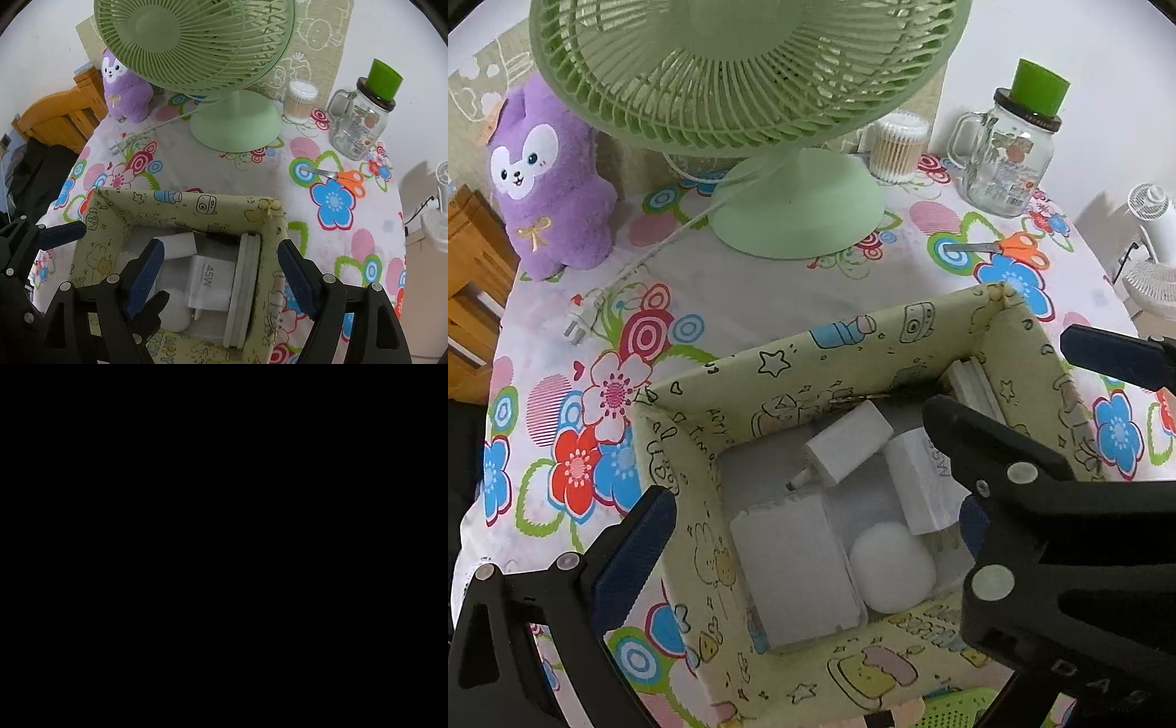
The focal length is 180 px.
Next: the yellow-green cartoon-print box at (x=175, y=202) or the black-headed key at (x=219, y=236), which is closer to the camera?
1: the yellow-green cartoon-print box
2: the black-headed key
1
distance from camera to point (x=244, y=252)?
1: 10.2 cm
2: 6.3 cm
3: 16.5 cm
3
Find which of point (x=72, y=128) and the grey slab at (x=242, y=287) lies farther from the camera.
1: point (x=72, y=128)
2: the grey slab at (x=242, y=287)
1
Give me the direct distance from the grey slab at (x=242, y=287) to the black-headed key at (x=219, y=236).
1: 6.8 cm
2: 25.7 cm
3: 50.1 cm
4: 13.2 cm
1
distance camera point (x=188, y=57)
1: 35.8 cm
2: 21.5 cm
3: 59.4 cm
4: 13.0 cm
4
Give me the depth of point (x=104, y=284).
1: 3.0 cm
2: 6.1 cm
2
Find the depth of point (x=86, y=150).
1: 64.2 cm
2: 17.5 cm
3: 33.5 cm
3
